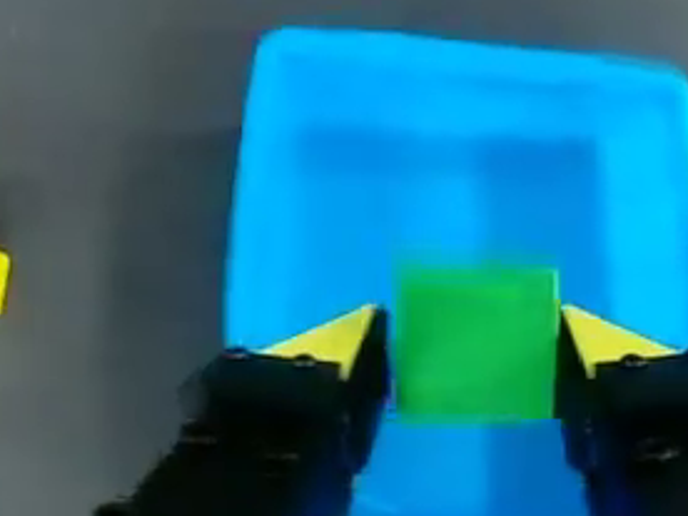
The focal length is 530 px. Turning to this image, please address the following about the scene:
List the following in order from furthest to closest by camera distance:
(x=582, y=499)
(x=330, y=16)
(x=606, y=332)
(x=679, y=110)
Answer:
(x=330, y=16)
(x=582, y=499)
(x=679, y=110)
(x=606, y=332)

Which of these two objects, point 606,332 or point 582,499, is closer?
point 606,332

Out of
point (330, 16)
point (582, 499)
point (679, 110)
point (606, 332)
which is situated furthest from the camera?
point (330, 16)

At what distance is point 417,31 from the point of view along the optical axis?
24.7 centimetres

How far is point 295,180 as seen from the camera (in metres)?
0.230

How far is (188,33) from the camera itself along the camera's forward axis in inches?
9.71

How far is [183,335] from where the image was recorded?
23.2 centimetres

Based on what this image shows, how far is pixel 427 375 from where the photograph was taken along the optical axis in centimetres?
13.1

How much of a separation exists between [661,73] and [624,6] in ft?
0.390

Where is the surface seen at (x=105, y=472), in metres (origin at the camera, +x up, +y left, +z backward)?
(-0.109, 0.120, -0.225)

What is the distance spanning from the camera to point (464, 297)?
0.420 ft

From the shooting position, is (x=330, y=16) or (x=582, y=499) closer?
(x=582, y=499)

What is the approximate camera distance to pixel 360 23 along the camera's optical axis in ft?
0.811

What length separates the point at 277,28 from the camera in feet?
0.811

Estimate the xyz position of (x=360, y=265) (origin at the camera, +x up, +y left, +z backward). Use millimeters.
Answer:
(-3, -7, -229)

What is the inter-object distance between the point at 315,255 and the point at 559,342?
12.5cm

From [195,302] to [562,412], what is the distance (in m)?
0.164

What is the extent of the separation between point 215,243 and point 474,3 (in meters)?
0.181

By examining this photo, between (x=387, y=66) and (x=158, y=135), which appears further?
(x=158, y=135)

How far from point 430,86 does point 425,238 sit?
0.226ft

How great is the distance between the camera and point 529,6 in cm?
25.0

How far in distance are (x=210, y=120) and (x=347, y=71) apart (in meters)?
0.089

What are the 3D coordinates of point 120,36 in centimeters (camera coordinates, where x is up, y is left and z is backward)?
(10.6, 12.5, -24.7)
